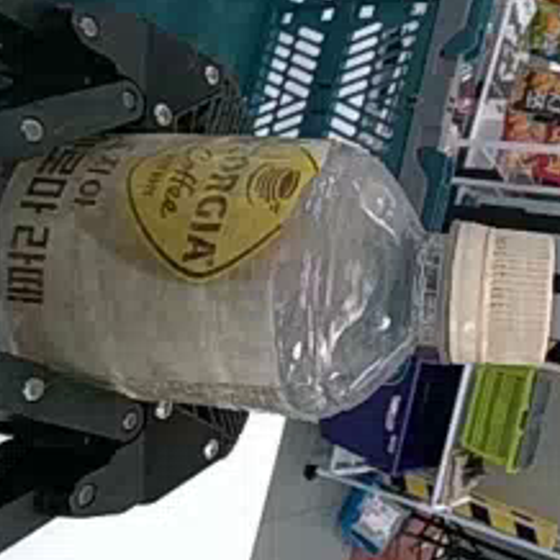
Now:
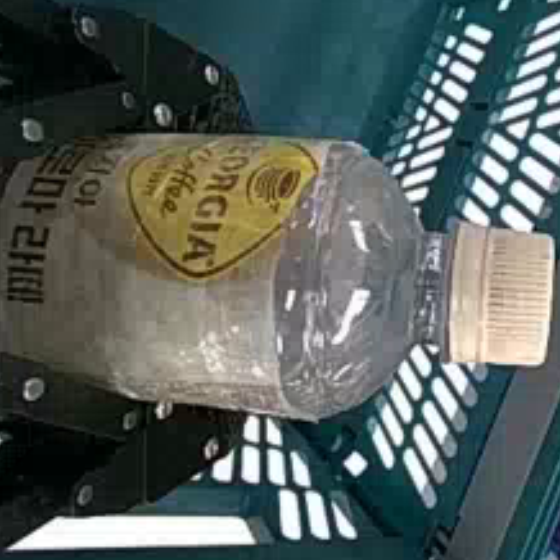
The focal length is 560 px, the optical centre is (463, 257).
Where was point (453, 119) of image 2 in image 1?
[304, 95]
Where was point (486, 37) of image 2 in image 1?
[319, 38]
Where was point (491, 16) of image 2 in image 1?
[319, 23]
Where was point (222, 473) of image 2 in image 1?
hidden
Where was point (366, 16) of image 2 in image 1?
[219, 19]
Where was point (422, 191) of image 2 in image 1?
hidden
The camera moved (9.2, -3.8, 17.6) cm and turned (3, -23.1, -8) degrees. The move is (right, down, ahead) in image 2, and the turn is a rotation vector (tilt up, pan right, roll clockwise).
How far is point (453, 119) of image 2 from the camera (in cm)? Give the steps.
Match in image 1: (304, 95)
Lens distortion: small
Corrected for the turn = (304, 95) rotated by (-3, 23.1, 8) degrees = (555, 126)
Disparity in x = 555 − 453 = 102 px
Pixels from centre = 555 − 463 = 92 px
Depth = (focal length × move right − pixels from centre × move ahead) ÷ disparity = (560 × 9.2 − 92 × 17.6) ÷ 102 = (5152 − 1619.2) ÷ 102 = 3532.8 ÷ 102 = 34.6 cm
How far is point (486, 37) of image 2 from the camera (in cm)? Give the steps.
Match in image 1: (319, 38)
Lens distortion: small
Corrected for the turn = (319, 38) rotated by (-3, 23.1, 8) degrees = (577, 72)
Disparity in x = 577 − 486 = 91 px
Pixels from centre = 577 − 463 = 114 px
Depth = (focal length × move right − pixels from centre × move ahead) ÷ disparity = (560 × 9.2 − 114 × 17.6) ÷ 91 = (5152 − 2006.4) ÷ 91 = 3145.6 ÷ 91 = 34.6 cm
